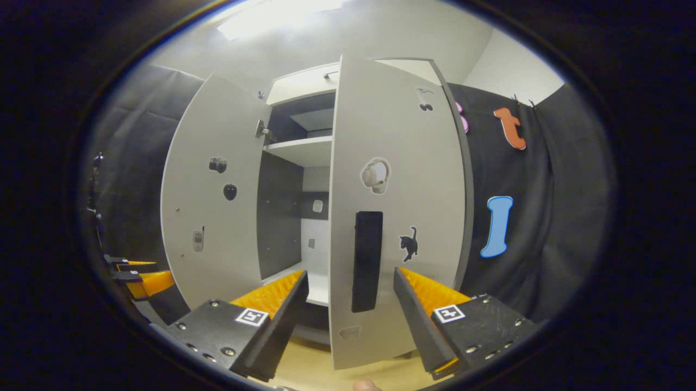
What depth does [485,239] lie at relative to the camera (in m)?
0.581

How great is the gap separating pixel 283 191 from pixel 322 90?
377mm

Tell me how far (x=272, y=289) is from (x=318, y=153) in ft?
1.524

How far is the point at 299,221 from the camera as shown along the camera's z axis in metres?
0.649

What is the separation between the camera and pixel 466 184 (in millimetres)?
259

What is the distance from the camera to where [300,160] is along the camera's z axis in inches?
22.51

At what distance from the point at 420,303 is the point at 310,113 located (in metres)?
0.607

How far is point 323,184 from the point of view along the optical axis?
2.135 feet

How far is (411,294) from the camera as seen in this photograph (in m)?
0.101

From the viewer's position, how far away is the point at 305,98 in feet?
1.355

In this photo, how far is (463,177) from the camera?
260 mm

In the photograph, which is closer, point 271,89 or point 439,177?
point 439,177

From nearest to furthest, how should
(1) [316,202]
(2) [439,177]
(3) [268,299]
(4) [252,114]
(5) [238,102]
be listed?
(3) [268,299] < (2) [439,177] < (5) [238,102] < (4) [252,114] < (1) [316,202]

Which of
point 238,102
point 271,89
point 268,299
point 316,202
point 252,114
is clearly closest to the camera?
point 268,299

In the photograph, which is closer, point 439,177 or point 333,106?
point 439,177

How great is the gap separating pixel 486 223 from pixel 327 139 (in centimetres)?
73.5

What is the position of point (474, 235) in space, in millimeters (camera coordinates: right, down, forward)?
(553, 179, 602)

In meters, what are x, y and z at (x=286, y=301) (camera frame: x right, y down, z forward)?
(-0.042, 0.077, 0.093)

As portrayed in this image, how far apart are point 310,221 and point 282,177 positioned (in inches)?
8.85

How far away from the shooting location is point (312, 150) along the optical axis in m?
0.477

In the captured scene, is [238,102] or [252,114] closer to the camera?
[238,102]

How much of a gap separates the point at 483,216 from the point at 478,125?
47.5 cm

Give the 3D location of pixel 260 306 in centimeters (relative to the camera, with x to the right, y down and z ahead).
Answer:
(-5.6, 7.7, 8.1)
